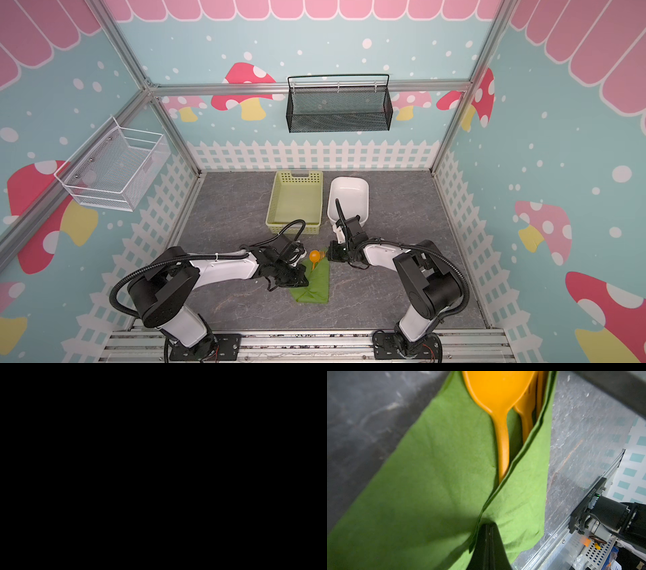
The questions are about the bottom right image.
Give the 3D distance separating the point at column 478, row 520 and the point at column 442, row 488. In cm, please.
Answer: My estimate is 3.8 centimeters.
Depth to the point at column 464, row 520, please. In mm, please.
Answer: Depth: 76 millimeters.
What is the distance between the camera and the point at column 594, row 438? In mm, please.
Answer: Looks like 190 millimeters.
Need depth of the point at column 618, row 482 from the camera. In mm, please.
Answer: That's 467 millimeters.
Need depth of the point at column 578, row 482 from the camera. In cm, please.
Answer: That's 21.5 centimeters.
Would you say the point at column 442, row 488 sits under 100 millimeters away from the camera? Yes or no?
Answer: Yes.
